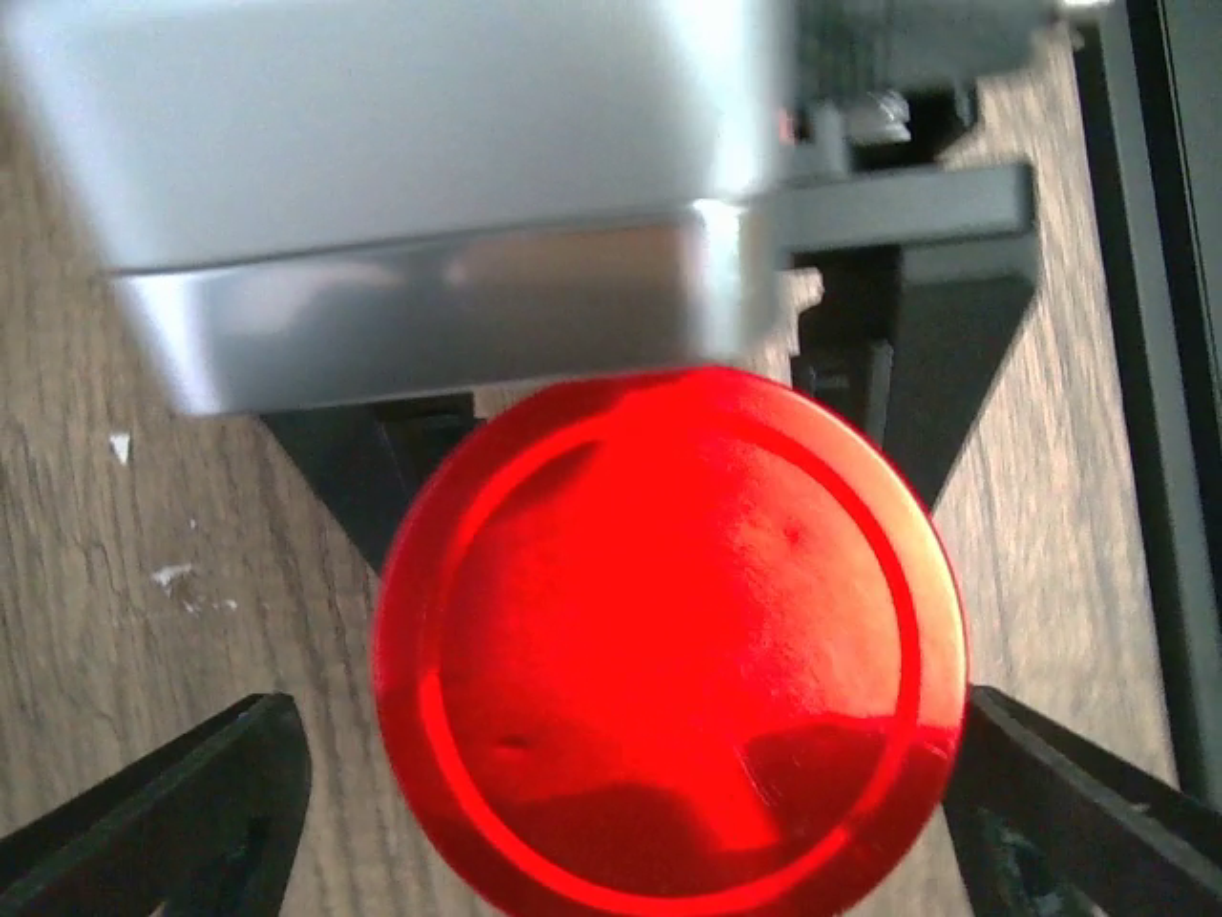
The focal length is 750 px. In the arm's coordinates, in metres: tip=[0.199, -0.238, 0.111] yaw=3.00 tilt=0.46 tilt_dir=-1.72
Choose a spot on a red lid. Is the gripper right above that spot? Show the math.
Red lid: pixel (673, 669)
Spot straight below the gripper: (623, 737)
Gap right in the image ≈ 0.005 m
Gap up in the image ≈ 0.013 m
Image right, in the arm's axes = (cos(yaw), sin(yaw)) = (cos(3.00), sin(3.00)) = (-0.990, 0.141)
Image up, in the arm's axes = (-sin(yaw), cos(yaw)) = (-0.141, -0.990)
Move = gap right × image right + gap up × image up = 0.005 × (-0.990, 0.141) + 0.013 × (-0.141, -0.990) = (-0.007, -0.012) m
New position = tip + move = (0.199, -0.238) + (-0.007, -0.012) = (0.192, -0.250) m
Length of the move = √((-0.007)² + (-0.012)²) = 0.014 m
Lined up (within 0.02 m)? 0.014 < 0.02, so yes
